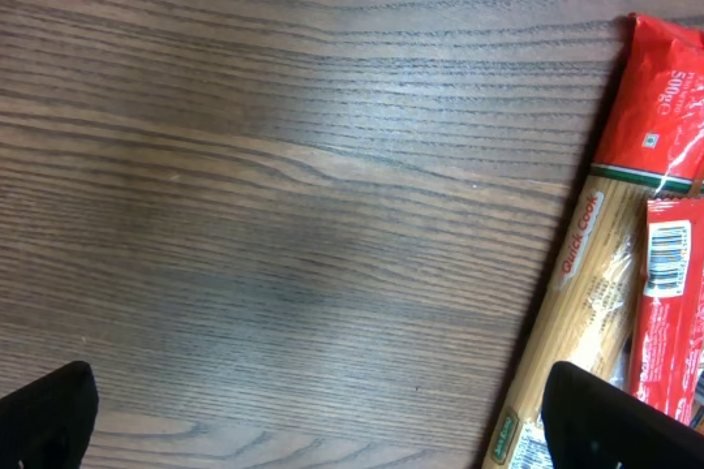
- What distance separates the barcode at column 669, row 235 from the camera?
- 17.4 centimeters
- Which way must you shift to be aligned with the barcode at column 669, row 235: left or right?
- right
